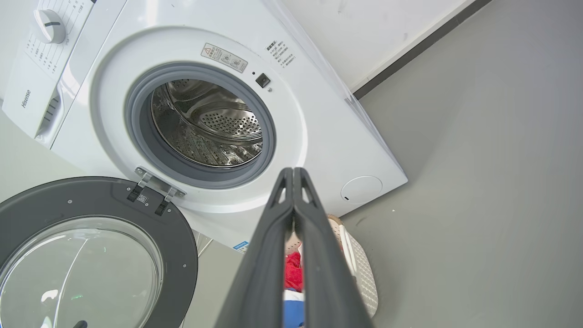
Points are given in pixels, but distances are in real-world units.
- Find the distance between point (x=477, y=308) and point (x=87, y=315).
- 77.7cm
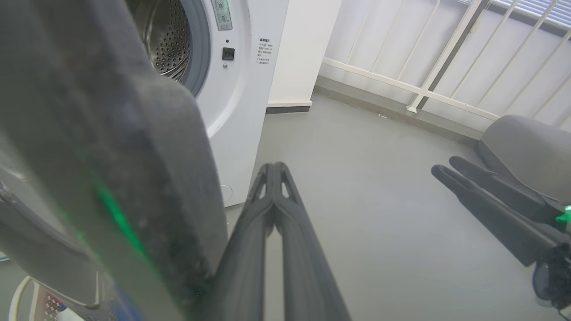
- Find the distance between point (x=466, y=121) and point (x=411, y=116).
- 55.2cm
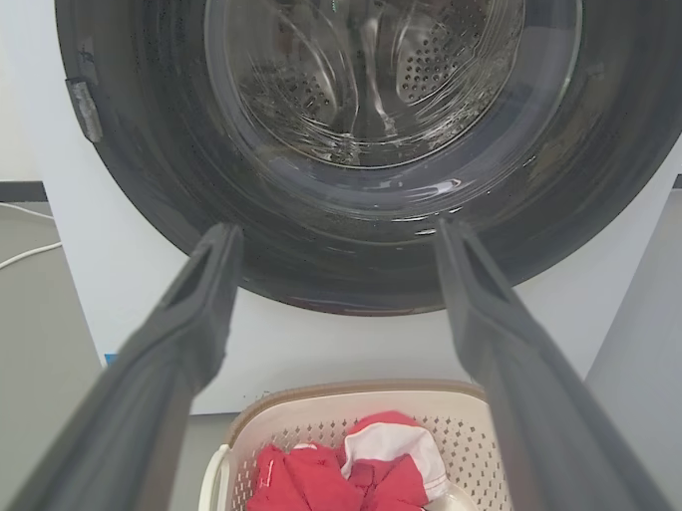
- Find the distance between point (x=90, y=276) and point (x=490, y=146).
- 41.7cm
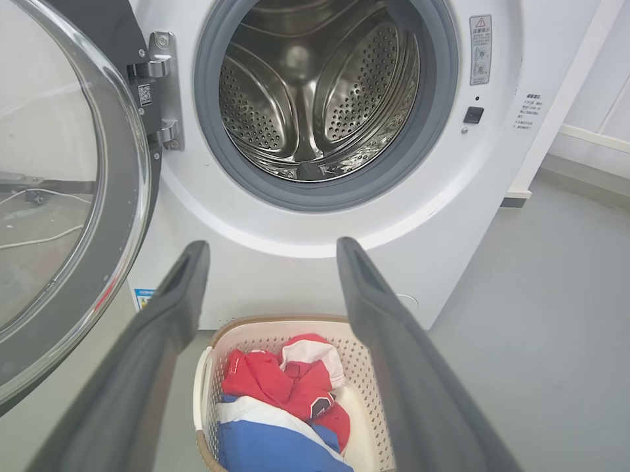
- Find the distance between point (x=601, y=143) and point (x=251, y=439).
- 205.9cm
